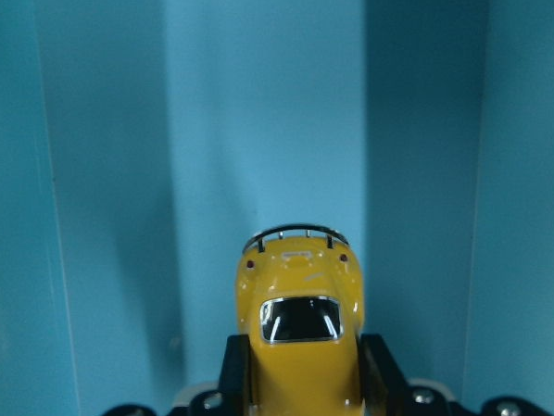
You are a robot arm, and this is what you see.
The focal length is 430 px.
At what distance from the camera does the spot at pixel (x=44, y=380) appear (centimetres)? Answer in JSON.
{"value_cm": 21}
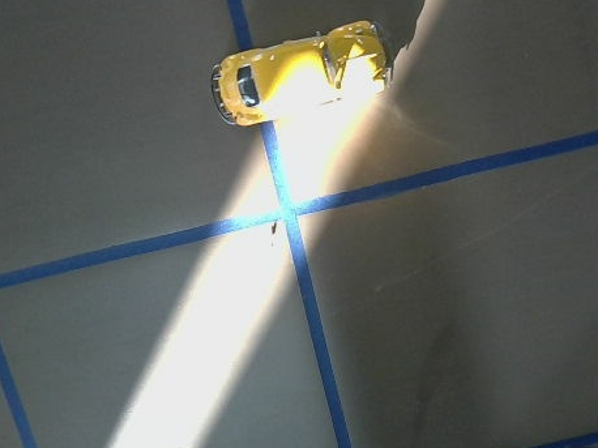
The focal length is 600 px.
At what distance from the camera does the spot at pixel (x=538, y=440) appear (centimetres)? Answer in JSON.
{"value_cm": 48}
